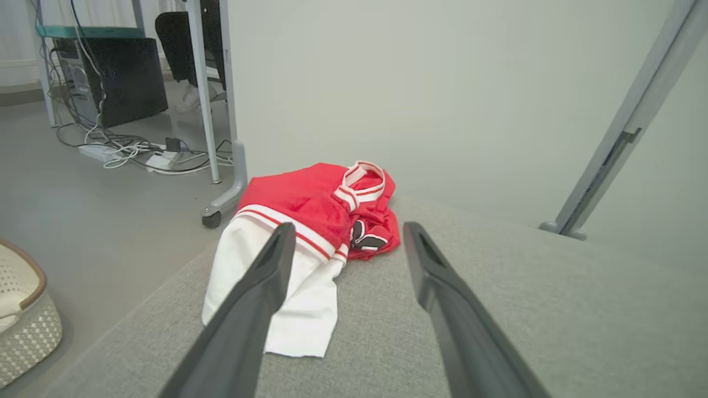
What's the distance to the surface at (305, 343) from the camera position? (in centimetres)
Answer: About 20.0 cm
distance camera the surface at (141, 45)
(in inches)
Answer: About 59.1 in
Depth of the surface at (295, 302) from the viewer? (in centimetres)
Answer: About 21.8 cm
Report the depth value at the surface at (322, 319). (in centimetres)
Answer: About 21.7 cm
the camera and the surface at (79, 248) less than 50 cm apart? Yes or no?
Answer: No
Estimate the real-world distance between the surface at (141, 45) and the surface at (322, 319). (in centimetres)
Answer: About 204.9 cm
